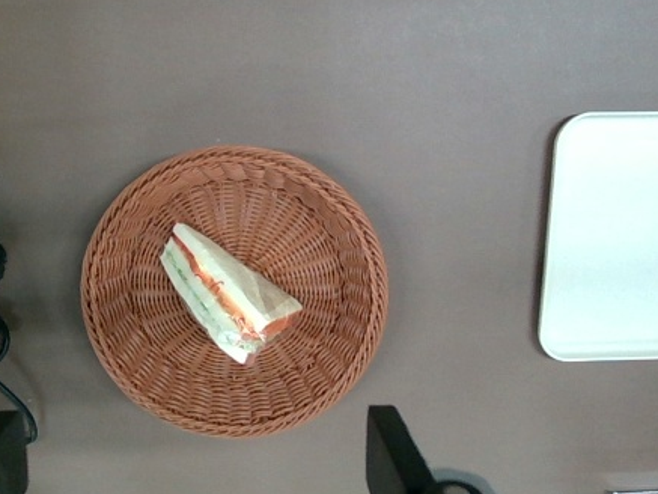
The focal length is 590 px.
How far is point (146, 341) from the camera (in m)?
0.605
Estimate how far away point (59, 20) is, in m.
0.555
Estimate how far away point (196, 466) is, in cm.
65.5
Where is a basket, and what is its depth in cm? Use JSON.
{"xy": [262, 204], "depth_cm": 58.1}
